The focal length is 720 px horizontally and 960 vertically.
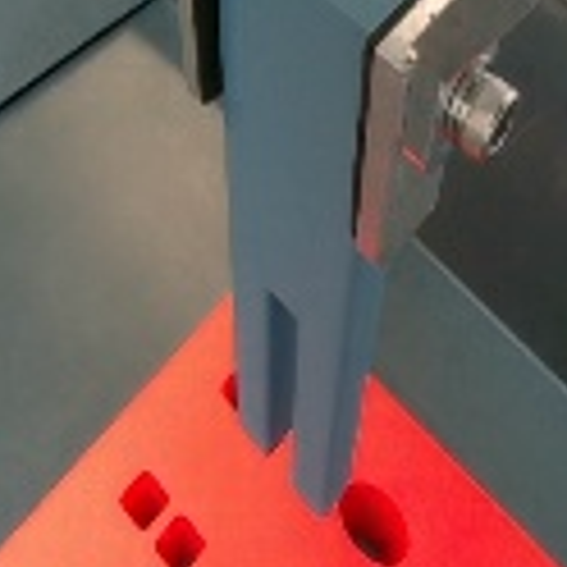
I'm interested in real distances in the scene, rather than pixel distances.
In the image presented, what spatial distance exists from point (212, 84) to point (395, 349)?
31.5 cm

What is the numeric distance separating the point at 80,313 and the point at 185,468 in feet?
0.436

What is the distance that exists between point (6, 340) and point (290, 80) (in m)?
0.347

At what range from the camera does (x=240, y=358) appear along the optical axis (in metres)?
0.207

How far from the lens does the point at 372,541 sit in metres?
0.380

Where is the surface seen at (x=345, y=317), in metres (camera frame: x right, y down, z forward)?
(0.013, 0.006, 0.157)

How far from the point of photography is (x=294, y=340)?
0.201 metres

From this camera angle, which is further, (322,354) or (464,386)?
(464,386)

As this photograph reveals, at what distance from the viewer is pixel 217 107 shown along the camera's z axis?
52.8 cm

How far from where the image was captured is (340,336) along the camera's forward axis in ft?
0.528

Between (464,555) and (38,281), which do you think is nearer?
(464,555)

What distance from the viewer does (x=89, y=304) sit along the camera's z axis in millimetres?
445

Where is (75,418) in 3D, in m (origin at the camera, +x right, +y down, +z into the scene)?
(-0.121, 0.059, 0.411)

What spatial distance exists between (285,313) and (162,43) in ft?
1.324

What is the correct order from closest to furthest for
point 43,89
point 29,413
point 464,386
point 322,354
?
point 322,354, point 29,413, point 464,386, point 43,89

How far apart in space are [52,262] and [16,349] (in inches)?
2.04

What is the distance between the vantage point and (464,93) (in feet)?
0.364

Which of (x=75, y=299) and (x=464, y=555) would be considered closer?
(x=464, y=555)

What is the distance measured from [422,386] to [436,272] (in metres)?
0.068

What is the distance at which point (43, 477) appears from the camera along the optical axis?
393 millimetres

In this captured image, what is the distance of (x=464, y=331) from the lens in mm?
458

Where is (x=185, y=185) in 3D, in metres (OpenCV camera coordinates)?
(-0.068, -0.051, 0.494)

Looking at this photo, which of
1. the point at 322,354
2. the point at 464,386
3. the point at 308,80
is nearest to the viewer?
the point at 308,80
